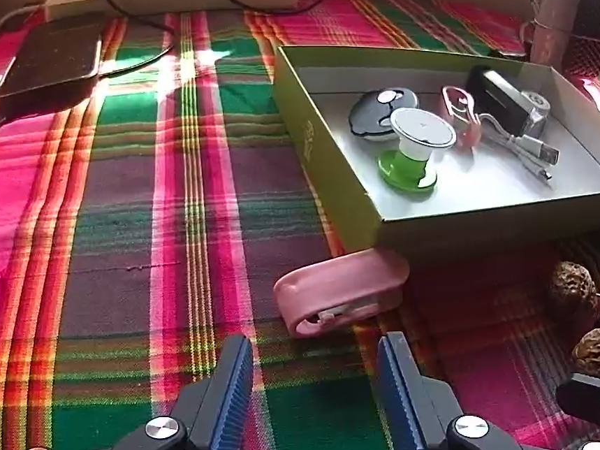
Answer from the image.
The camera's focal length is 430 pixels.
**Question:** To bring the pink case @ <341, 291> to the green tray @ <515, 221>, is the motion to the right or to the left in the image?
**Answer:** right

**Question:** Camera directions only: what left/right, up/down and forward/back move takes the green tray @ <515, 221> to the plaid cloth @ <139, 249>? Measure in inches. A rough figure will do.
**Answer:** left: 6, then down: 0, then back: 0

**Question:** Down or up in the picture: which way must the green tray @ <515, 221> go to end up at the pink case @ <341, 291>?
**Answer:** down

